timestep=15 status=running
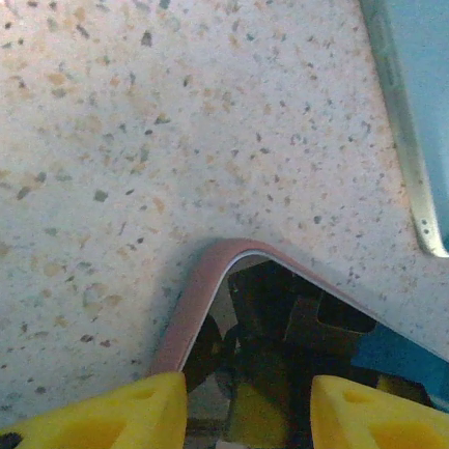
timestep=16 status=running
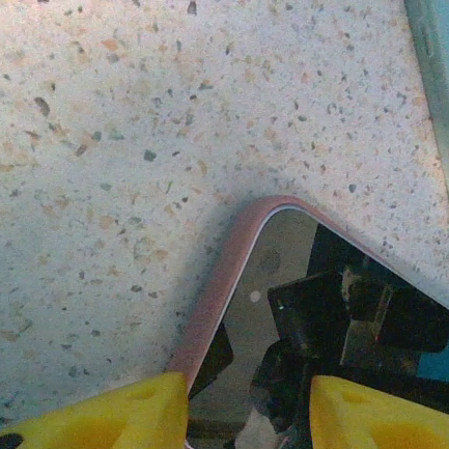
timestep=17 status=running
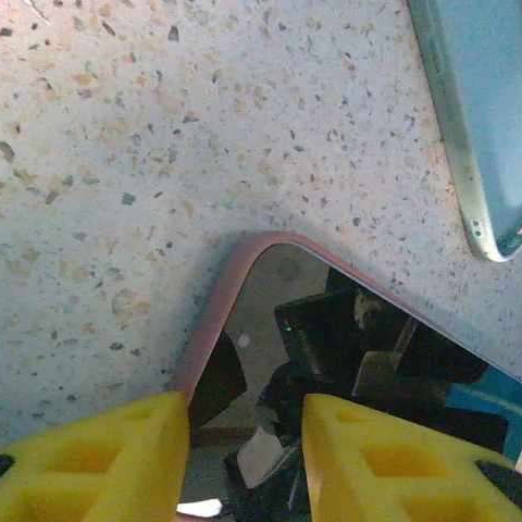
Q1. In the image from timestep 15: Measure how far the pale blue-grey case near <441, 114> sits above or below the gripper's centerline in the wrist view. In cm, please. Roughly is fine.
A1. 4 up

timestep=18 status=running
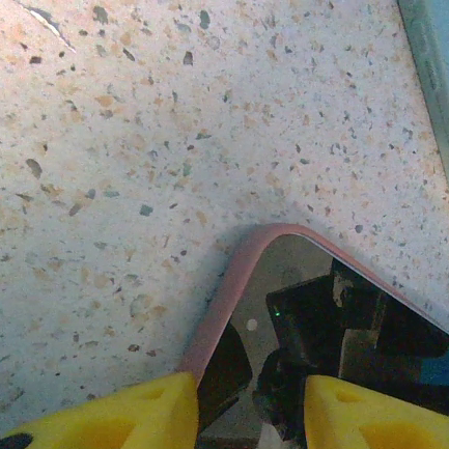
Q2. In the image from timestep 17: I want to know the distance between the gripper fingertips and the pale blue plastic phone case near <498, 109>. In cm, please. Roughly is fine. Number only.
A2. 16

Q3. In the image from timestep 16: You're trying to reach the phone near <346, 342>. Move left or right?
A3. right

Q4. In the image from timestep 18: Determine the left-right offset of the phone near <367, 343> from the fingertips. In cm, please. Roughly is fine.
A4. 4 right

